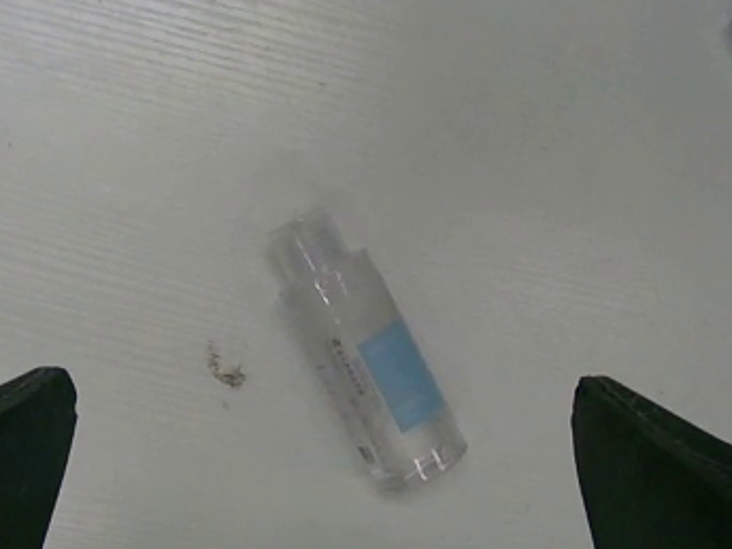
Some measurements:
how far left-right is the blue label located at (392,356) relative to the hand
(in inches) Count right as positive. +0.9
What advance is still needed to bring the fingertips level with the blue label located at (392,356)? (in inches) 4.1
